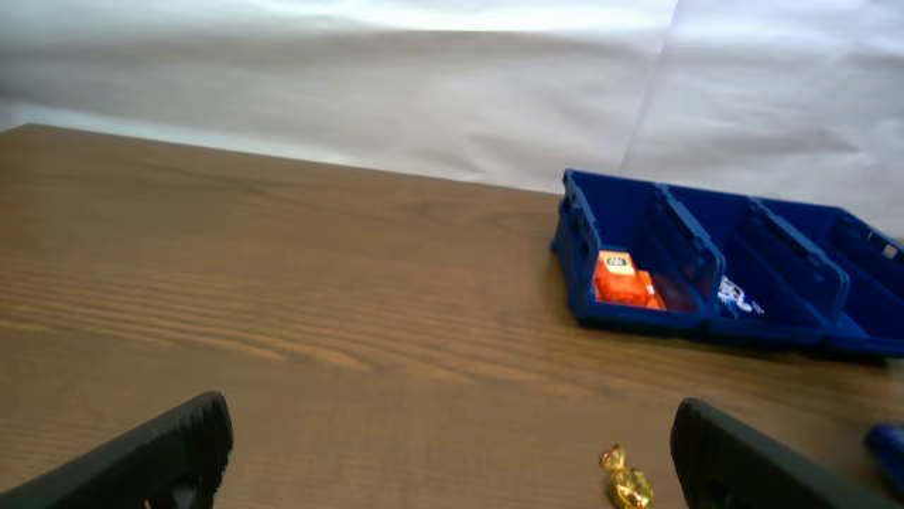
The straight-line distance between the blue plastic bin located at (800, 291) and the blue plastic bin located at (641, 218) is 0.147 m.
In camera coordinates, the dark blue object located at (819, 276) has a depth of 0.364 m.
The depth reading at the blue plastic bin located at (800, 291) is 0.383 m.
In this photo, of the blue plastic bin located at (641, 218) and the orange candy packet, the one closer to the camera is the orange candy packet.
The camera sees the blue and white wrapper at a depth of 0.412 m.
